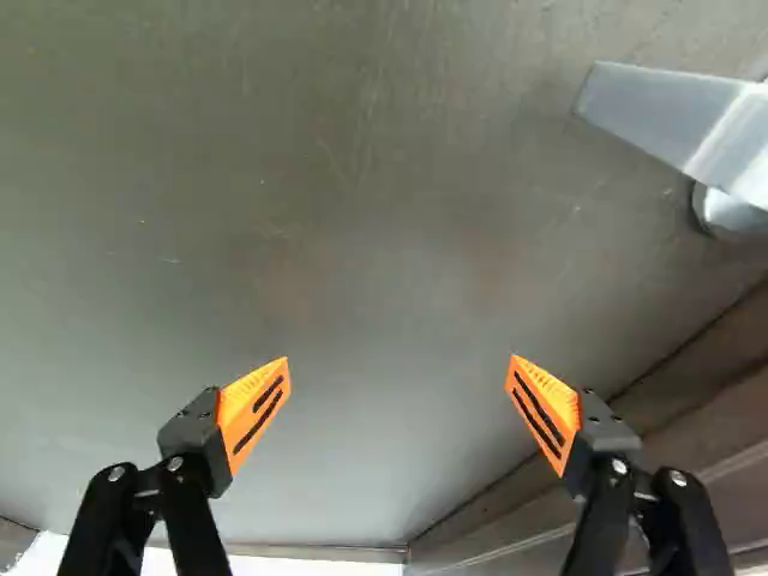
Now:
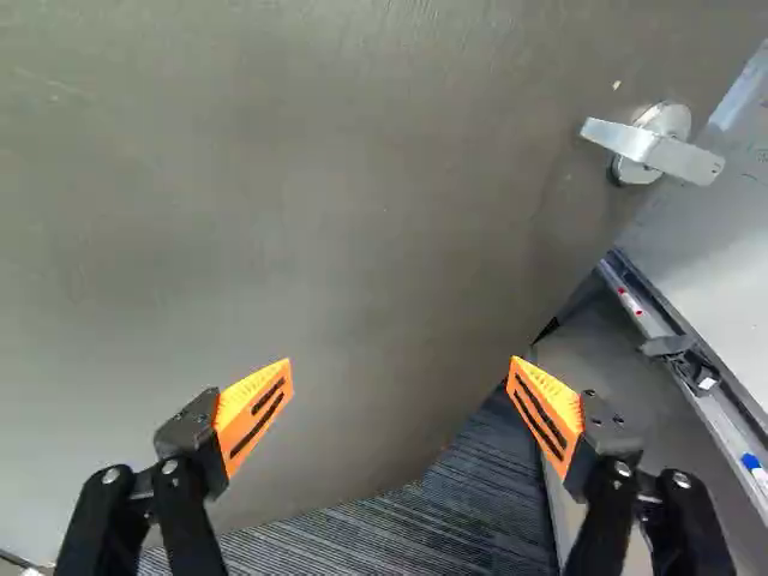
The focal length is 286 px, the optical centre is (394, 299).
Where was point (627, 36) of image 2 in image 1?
out of view
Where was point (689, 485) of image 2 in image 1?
on the gripper
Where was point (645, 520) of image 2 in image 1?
on the gripper
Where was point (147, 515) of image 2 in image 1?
on the gripper
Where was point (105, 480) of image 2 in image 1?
on the gripper
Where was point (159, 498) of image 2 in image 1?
on the gripper
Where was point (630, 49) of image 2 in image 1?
out of view
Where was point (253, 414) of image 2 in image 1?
on the gripper
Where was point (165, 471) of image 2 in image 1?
on the gripper
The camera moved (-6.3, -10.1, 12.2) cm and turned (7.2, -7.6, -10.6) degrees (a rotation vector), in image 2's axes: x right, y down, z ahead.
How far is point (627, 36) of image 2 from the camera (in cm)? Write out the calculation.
In image 1: out of view, so can't triangulate
Depth by eye ≈ 22.9 cm
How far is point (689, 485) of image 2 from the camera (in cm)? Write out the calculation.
In image 1: it moves with the camera, so can't triangulate
Depth by eye ≈ 9.5 cm
